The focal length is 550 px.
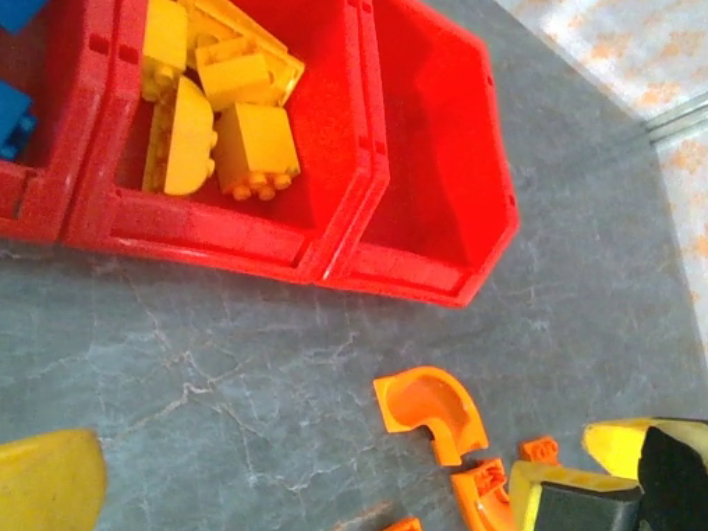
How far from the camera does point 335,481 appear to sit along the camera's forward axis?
0.29m

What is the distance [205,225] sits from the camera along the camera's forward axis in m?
0.24

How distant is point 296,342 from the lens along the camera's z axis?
0.30 m

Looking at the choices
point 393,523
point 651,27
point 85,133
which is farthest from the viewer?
point 651,27

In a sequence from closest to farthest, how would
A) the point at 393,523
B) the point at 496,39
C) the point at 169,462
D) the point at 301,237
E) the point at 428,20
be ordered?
the point at 169,462
the point at 301,237
the point at 393,523
the point at 428,20
the point at 496,39

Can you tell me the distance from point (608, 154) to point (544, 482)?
56.7 centimetres

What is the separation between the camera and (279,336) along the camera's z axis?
0.30 m

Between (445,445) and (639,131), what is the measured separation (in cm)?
65.5

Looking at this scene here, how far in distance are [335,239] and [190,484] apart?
0.428 ft

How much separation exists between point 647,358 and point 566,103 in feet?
1.00

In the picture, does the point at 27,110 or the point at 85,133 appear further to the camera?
the point at 27,110

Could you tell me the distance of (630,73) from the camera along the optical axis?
749 mm

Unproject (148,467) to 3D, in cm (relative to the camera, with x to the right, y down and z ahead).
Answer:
(-8.8, 8.6, 23.7)

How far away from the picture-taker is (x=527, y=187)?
52.1 cm

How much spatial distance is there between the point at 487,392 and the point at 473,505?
3.29 inches

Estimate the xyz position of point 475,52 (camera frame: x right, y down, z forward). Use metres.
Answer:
(0.083, -0.145, 0.368)

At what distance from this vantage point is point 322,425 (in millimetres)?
299

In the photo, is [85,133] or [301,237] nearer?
[85,133]

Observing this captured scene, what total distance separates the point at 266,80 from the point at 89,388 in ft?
0.53

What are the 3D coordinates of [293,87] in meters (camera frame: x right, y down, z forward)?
(-0.033, -0.098, 0.299)

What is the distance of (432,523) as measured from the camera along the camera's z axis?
0.33m

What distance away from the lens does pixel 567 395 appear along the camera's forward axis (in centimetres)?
46.2

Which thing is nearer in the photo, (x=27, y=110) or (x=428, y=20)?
(x=27, y=110)
